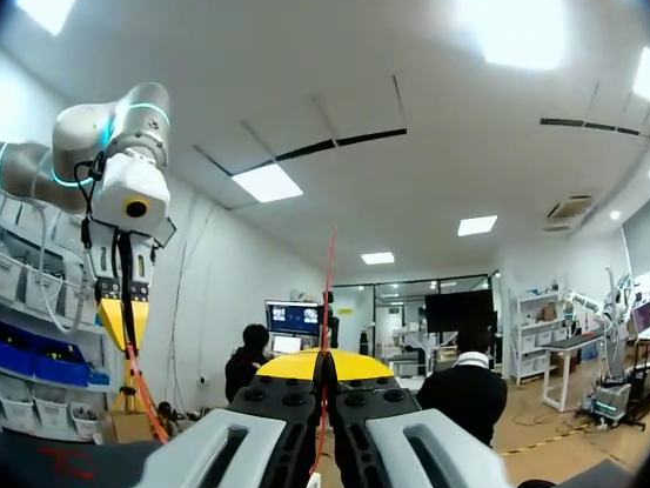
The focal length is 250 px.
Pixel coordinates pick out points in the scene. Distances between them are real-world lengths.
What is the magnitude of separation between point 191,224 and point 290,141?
5.009 feet

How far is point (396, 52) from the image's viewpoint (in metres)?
1.11

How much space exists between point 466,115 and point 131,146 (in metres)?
2.03

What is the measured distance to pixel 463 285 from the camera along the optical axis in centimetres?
542.9

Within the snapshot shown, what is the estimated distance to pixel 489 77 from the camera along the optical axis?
1.11 meters

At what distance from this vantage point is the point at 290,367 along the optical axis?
0.265ft

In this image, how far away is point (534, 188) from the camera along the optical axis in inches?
85.65

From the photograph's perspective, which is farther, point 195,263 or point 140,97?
point 195,263

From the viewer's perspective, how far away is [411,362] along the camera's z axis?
8.760 feet

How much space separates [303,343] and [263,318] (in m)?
1.44

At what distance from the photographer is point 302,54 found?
46.13 inches

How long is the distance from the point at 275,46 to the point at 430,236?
3526 millimetres

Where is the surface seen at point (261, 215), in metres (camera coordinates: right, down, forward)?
(-0.889, -0.395, 3.385)

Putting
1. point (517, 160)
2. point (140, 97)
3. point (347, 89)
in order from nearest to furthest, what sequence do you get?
point (140, 97), point (347, 89), point (517, 160)

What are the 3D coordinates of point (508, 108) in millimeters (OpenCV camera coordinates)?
(1414, -1041, 1304)

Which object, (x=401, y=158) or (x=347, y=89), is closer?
(x=347, y=89)

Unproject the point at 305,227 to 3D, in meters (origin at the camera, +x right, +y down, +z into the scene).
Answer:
(-0.303, -0.249, 3.749)

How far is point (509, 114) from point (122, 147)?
2242 millimetres

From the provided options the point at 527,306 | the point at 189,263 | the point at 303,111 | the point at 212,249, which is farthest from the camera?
the point at 527,306

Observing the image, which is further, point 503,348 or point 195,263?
point 503,348

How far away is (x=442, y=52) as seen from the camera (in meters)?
1.04

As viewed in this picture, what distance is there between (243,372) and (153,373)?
123.1 cm

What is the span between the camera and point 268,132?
186.4cm
